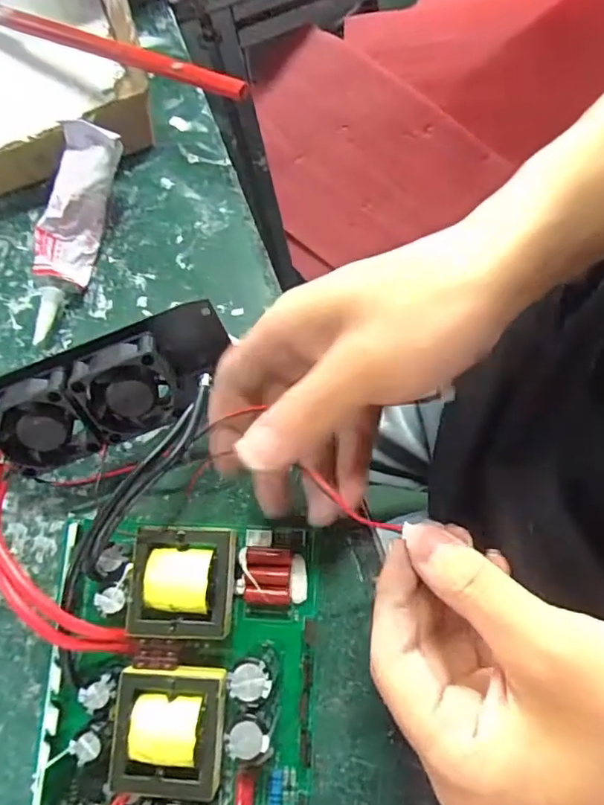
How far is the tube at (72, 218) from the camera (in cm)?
30.2
